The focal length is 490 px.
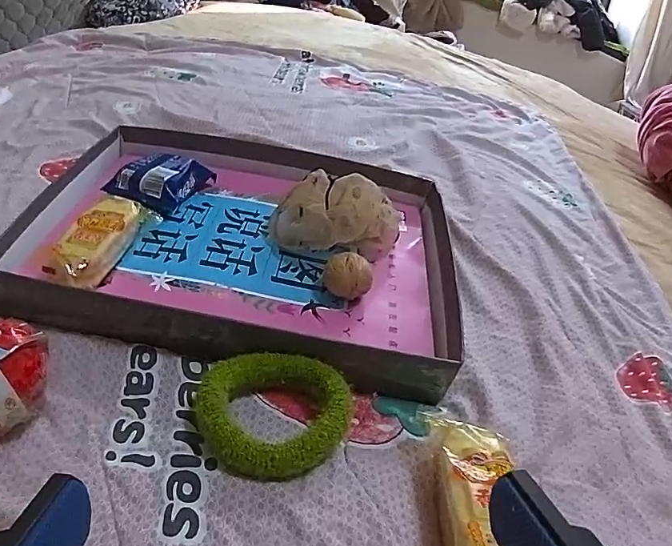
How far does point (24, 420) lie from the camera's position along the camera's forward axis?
7.59 inches

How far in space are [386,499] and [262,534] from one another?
6.2cm

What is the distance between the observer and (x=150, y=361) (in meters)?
0.260

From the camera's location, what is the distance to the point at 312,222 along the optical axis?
0.346m

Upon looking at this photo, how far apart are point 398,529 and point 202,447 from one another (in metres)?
0.101

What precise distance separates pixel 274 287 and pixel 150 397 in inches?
4.62

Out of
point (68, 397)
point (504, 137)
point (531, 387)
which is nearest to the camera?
point (68, 397)

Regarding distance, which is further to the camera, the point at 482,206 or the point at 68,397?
the point at 482,206

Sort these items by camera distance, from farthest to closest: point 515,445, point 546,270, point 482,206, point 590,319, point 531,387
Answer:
point 482,206
point 546,270
point 590,319
point 531,387
point 515,445

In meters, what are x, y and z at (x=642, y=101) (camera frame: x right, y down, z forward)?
(1.774, -1.043, 2.327)

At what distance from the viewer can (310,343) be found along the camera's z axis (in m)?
0.258

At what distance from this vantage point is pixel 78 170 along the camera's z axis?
36.6 cm

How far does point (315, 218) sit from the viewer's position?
34.6 cm

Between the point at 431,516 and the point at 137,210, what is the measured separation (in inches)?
10.66

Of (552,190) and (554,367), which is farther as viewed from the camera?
(552,190)

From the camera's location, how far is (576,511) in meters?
0.221

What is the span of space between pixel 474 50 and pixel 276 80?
88.86 inches

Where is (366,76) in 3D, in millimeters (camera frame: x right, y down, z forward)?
(56, -338, 798)

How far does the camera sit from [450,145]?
562 mm

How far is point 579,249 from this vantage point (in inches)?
18.37

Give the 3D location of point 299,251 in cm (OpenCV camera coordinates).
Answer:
(-2.7, -1.6, 36.2)

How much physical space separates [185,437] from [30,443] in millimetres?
80

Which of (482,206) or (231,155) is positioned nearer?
(231,155)
